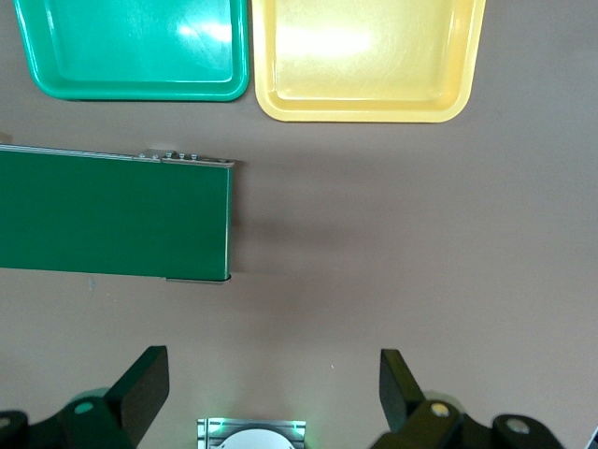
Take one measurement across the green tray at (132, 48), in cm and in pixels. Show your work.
Real span ≈ 25.3 cm
Edge pixels: (24, 50), (248, 50)
Apparent span = 248 - 24 = 224 px
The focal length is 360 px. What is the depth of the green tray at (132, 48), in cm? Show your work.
Depth = focal length * real span / apparent span = 360 * 25.3 / 224 = 40.7 cm
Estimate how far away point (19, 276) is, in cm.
53.3
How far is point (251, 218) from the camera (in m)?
0.516
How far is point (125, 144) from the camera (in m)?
0.473
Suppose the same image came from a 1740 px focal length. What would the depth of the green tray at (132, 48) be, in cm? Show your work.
Depth = focal length * real span / apparent span = 1740 * 25.3 / 224 = 196.5 cm
